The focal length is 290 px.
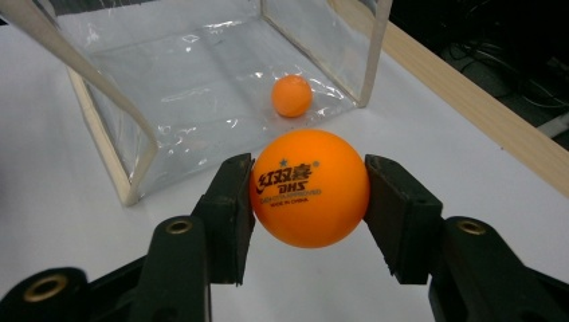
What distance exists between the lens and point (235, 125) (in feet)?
0.922

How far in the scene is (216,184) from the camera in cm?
7.8

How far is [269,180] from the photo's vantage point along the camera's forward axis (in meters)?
0.073

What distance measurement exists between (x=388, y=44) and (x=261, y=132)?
26.8cm

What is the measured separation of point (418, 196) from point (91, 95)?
31.1 cm

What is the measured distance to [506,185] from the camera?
0.880ft

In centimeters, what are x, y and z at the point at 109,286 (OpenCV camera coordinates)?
(-3.7, 2.7, 6.1)

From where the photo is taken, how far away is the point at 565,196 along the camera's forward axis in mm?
268

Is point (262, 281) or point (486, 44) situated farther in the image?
point (486, 44)

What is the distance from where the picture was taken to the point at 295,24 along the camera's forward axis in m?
0.388

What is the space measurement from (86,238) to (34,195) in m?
0.060

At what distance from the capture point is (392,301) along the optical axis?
20.2 cm

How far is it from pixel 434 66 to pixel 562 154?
18.2 cm

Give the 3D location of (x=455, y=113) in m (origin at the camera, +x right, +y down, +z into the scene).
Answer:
(0.189, -0.052, 0.320)

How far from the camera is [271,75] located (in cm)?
32.8

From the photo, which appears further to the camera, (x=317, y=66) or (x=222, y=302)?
(x=317, y=66)

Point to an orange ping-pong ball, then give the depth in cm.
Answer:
(309, 185), 6.9 cm

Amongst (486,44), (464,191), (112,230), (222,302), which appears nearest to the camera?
(222,302)
